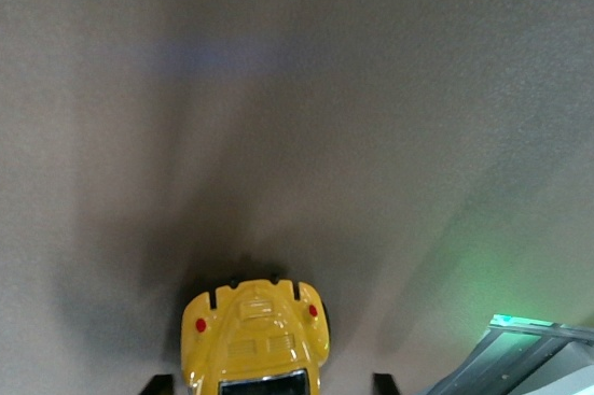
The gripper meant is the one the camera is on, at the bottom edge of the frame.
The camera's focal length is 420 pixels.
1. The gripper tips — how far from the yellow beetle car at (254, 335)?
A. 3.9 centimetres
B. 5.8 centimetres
B. 5.8 centimetres
